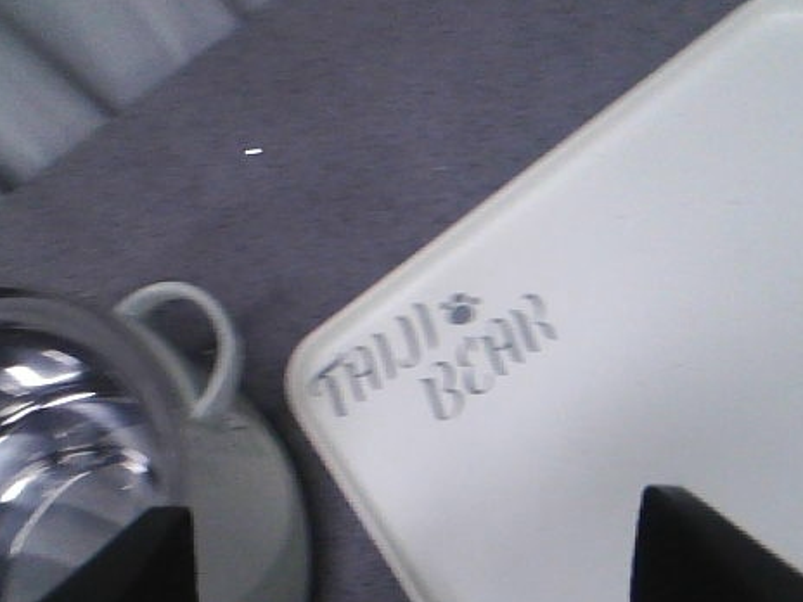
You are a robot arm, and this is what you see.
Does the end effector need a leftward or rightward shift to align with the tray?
right
